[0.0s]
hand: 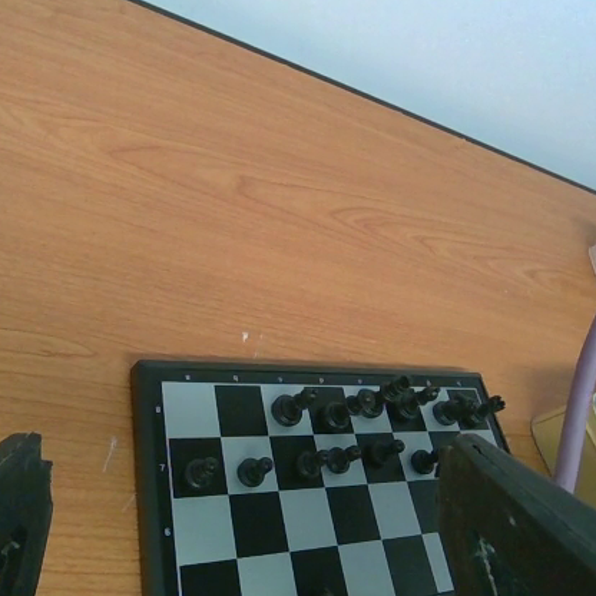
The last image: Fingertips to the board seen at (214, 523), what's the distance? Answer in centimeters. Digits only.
22.1

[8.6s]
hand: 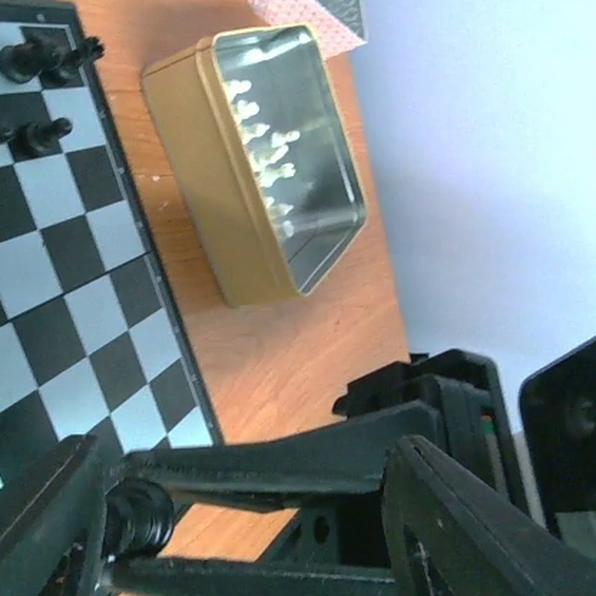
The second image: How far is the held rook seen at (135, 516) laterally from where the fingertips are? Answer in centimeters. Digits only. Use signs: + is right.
-2.3

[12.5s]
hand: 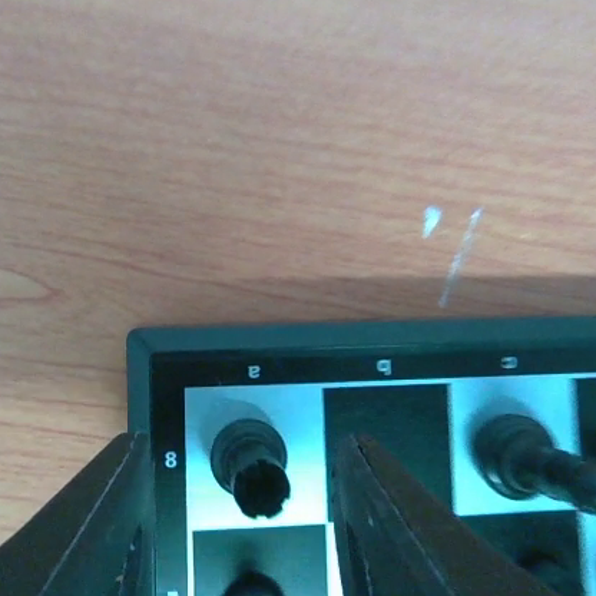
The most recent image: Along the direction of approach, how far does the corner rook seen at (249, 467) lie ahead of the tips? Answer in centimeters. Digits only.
0.9

